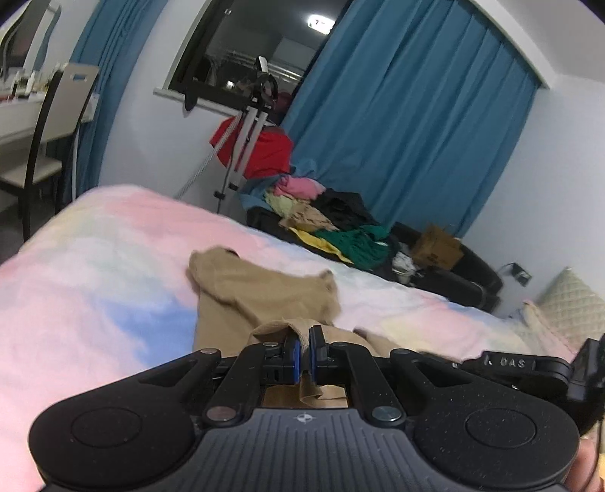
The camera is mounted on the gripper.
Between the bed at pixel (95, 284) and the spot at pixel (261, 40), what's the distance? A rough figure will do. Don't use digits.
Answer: Six feet
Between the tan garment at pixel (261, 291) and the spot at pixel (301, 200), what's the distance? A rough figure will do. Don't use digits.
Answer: Four feet
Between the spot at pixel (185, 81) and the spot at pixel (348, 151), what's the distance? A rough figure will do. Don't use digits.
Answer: Four feet
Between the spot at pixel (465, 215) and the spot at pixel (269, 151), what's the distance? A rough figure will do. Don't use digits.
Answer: Five feet
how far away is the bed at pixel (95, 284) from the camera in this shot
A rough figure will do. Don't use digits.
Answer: One foot
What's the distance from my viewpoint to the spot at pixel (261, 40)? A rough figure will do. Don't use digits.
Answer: Five feet
